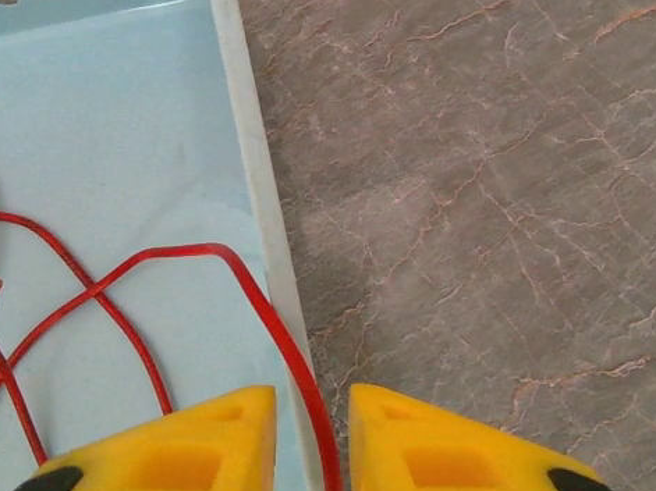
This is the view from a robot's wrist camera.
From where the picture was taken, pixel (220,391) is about 18.8 cm away.
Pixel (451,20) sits 20.1 cm from the camera.
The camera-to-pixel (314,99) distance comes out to 19.8 cm.
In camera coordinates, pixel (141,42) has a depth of 19.4 cm.
